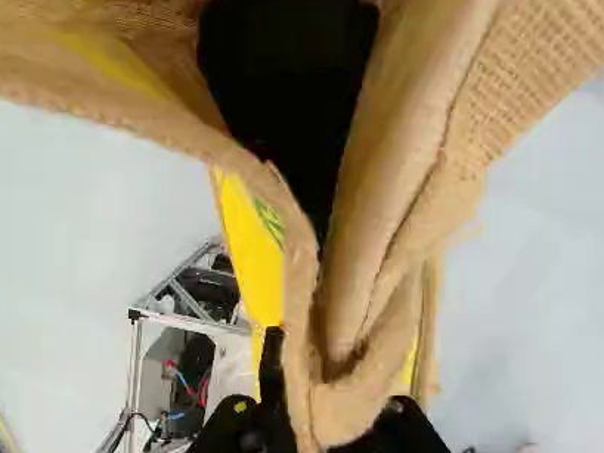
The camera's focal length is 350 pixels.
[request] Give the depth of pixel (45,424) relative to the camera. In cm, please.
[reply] Looks like 143.1 cm.
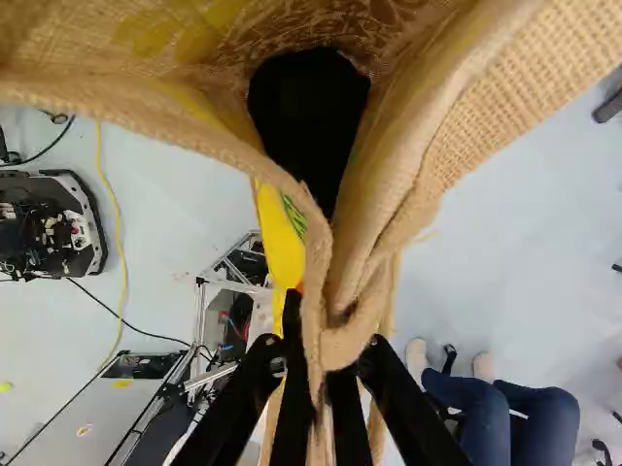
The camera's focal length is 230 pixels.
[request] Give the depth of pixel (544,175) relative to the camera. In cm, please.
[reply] Looks like 105.9 cm.
